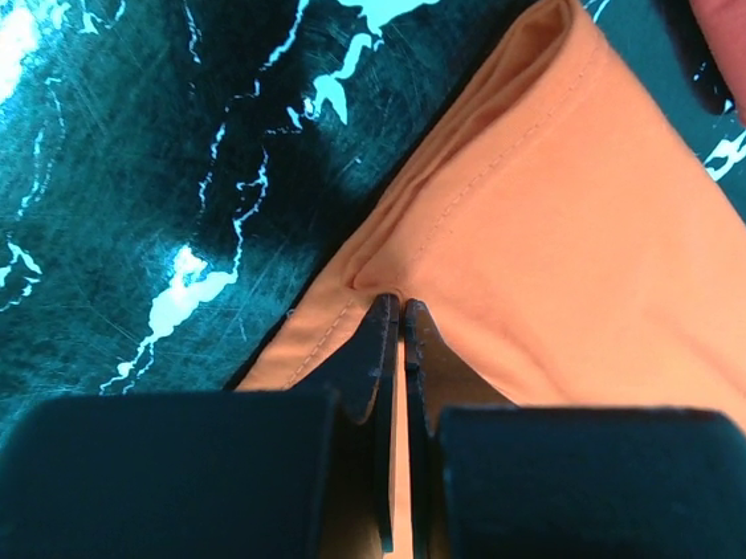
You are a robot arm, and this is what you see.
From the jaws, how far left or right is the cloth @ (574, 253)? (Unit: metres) Close to 0.060 m to the right.
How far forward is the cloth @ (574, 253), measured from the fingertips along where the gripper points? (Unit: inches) 1.4 in forward.
